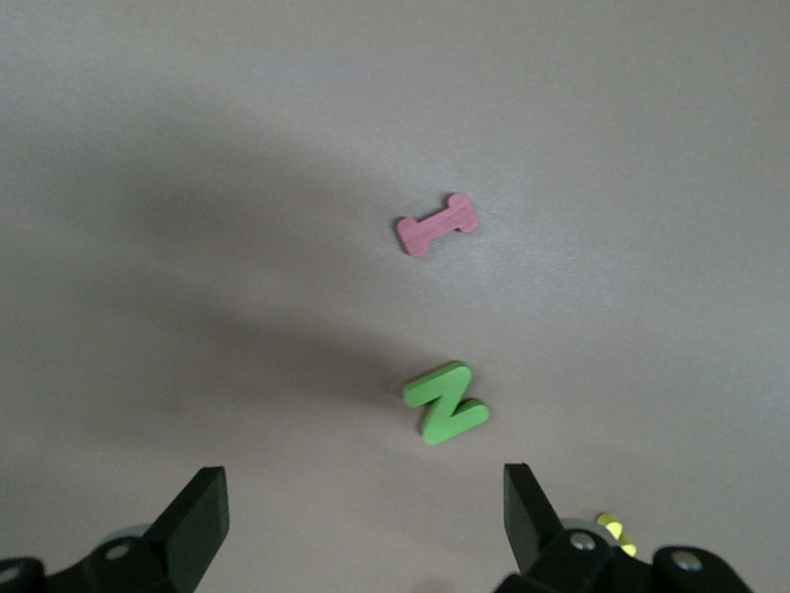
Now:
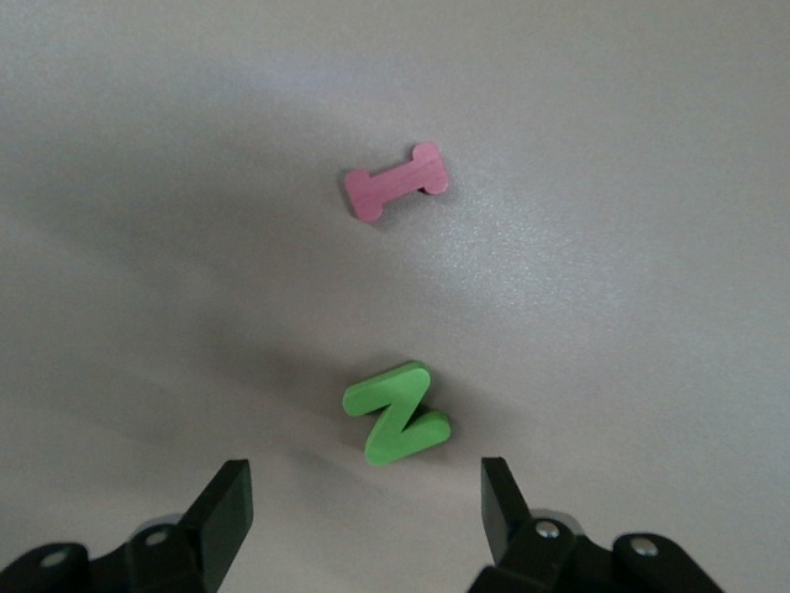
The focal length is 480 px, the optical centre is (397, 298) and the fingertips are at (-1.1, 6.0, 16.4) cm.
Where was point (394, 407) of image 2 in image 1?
[444, 398]
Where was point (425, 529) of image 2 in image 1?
[472, 492]
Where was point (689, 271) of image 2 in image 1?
[666, 275]
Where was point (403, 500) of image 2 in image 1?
[453, 471]
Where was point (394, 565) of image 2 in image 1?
[448, 523]
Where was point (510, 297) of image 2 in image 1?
[528, 305]
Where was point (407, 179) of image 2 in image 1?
[446, 222]
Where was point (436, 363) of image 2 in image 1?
[473, 361]
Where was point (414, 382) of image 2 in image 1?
[458, 378]
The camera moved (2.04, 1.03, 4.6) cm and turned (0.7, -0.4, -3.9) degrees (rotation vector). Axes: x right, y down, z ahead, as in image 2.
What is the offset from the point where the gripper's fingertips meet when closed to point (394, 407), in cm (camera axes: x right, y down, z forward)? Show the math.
Match in image 1: (444, 398)
Lens distortion: small
With the camera's turn undone = (444, 398) rotated by (-0.7, 0.4, 3.9) degrees = (440, 407)
Disparity in x = 440 - 394 = 46 px
Pixels from centre = 440 - 397 = 43 px
Depth = (focal length * move right - pixels from centre * move ahead) / disparity = (480 * 2.04 - 43 * 4.6) / 46 = (979.2 - 197.8) / 46 = 781.4 / 46 = 17.0 cm
Right of the camera = (x - centre x) * depth / focal length = (394 - 397) * 17.0 / 480 = -0.1 cm
Down from the camera = (y - centre y) * depth / focal length = (407 - 298) * 17.0 / 480 = 3.9 cm
From the fingertips = (right, down, depth) - fingertips = (-0.1, 3.9, 17.0) - (-1.1, 6.0, 16.4) = (1.0, -2.1, 0.6) cm
Is that point where the fingertips would close? no
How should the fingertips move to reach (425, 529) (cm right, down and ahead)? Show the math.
Match in image 1: (472, 492)
Lens distortion: small
With the camera's turn undone = (472, 492) rotated by (-0.7, 0.4, 3.9) degrees = (462, 504)
Disparity in x = 462 - 425 = 37 px
Pixels from centre = 462 - 397 = 65 px
Depth = (focal length * move right - pixels from centre * move ahead) / disparity = (480 * 2.04 - 65 * 4.6) / 37 = (979.2 - 299) / 37 = 680.2 / 37 = 18.4 cm
Right of the camera = (x - centre x) * depth / focal length = (425 - 397) * 18.4 / 480 = 1.1 cm
Down from the camera = (y - centre y) * depth / focal length = (529 - 298) * 18.4 / 480 = 8.9 cm
From the fingertips = (right, down, depth) - fingertips = (1.1, 8.9, 18.4) - (-1.1, 6.0, 16.4) = (2.2, 2.9, 2.0) cm
Is that point where the fingertips would close? no
